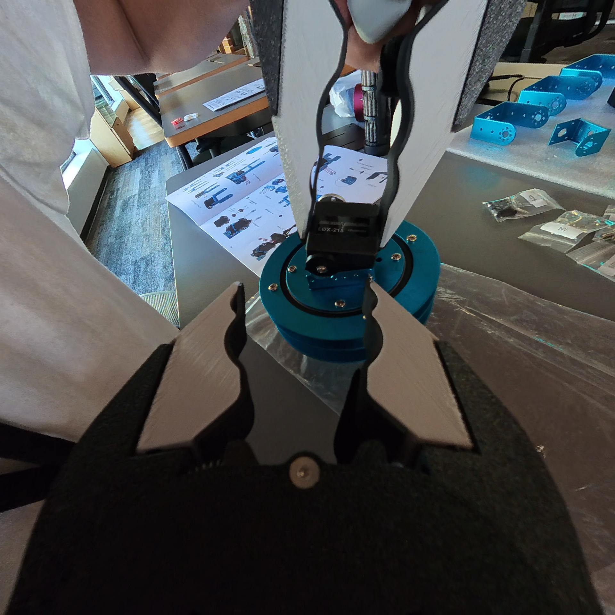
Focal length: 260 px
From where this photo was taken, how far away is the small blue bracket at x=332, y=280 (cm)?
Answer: It's about 16.1 centimeters away.
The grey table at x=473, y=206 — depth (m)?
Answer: The camera is 0.292 meters from the grey table at x=473, y=206.
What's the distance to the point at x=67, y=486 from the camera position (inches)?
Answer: The point at x=67, y=486 sits about 2.1 inches away.
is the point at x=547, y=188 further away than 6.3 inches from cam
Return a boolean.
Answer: True
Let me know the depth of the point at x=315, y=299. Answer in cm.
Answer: 16.3 centimeters, roughly.
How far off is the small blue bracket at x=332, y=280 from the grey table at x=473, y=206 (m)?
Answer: It comes to 0.237 meters.
